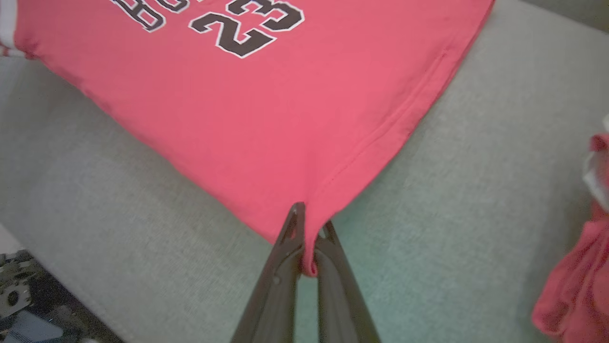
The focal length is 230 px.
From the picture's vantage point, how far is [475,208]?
156 mm

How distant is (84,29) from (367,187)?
0.295m

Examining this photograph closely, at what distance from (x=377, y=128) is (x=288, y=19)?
0.447ft

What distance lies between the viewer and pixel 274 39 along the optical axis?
19.9cm

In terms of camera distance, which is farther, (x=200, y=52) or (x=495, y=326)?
(x=200, y=52)

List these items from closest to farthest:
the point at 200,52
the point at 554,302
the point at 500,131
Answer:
the point at 554,302, the point at 500,131, the point at 200,52

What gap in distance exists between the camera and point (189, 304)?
0.163 meters

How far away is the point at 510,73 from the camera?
7.52 inches

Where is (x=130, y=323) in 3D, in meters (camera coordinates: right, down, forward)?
(-0.129, 0.099, 0.169)

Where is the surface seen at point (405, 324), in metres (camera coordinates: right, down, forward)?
(0.062, 0.083, 0.143)

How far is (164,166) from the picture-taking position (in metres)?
0.186

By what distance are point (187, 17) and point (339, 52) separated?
0.485 feet

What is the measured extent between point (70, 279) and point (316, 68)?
263 millimetres

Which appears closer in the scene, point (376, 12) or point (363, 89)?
point (363, 89)

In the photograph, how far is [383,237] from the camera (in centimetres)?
15.6

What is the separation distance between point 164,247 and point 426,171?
0.199 metres

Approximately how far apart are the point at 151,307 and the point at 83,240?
0.276 feet

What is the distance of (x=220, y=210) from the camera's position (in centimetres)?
17.2

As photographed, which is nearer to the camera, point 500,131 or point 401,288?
point 401,288

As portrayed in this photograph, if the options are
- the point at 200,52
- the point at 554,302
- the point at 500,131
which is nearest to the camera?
the point at 554,302

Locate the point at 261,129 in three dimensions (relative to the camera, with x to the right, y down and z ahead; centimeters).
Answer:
(-3.0, -4.3, 16.7)

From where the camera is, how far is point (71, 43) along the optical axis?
0.201 metres

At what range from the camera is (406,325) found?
0.469 ft
